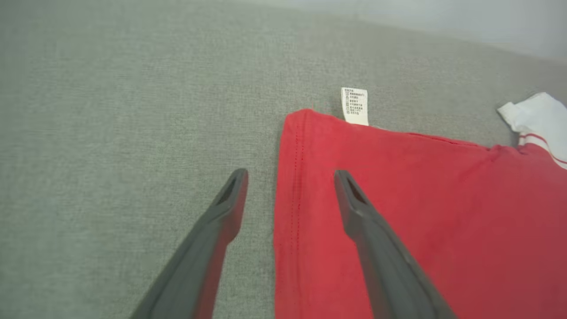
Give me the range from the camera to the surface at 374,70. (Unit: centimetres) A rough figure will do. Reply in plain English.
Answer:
Looks like 23 cm.
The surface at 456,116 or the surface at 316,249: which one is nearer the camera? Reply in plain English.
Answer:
It's the surface at 316,249.
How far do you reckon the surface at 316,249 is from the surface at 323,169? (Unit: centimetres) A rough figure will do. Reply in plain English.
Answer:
Around 6 cm, point to point.
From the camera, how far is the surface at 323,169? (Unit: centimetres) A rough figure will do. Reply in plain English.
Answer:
The camera is 16 cm from the surface at 323,169.
